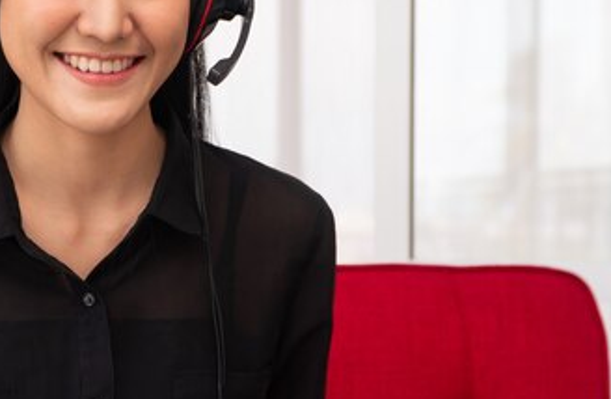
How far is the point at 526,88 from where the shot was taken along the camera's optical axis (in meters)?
2.32

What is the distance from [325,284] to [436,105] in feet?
3.42

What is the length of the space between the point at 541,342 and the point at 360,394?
195mm

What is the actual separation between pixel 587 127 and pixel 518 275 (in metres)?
0.77

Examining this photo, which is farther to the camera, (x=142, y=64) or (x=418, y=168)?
(x=418, y=168)

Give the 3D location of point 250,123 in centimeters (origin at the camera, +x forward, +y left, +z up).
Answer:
(257, 9, 13)

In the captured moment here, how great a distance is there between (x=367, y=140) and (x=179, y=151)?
1296mm

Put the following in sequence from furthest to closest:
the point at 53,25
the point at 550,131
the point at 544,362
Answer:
the point at 550,131 → the point at 544,362 → the point at 53,25

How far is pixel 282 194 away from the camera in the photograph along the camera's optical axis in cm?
134

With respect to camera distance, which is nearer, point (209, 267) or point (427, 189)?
point (209, 267)

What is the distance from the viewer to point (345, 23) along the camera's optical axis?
8.39 feet

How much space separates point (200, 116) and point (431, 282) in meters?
0.34

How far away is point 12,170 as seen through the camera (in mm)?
1249

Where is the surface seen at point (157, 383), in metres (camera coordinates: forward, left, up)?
(1.23, 0.12, -0.15)

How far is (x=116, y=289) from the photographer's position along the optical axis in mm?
1228

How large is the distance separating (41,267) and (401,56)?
120cm

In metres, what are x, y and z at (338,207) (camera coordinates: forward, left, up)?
(2.55, -0.05, -0.01)

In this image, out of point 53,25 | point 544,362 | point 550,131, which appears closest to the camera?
point 53,25

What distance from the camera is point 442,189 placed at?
232 centimetres

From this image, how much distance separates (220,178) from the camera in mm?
1318

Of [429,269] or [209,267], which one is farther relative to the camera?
[429,269]

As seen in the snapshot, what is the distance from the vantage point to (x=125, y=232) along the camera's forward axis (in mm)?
1239

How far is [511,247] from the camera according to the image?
7.61ft
